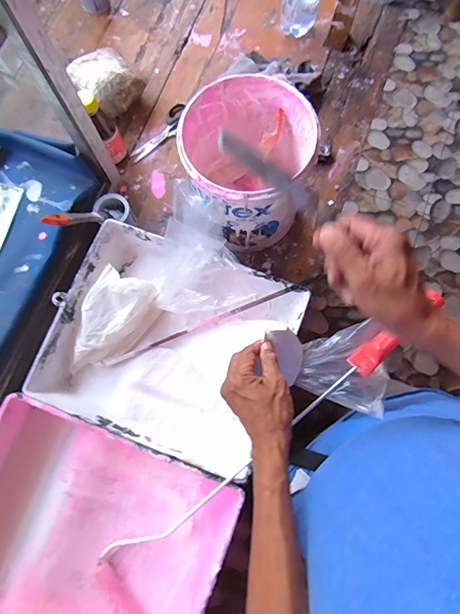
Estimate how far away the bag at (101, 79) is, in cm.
67.9
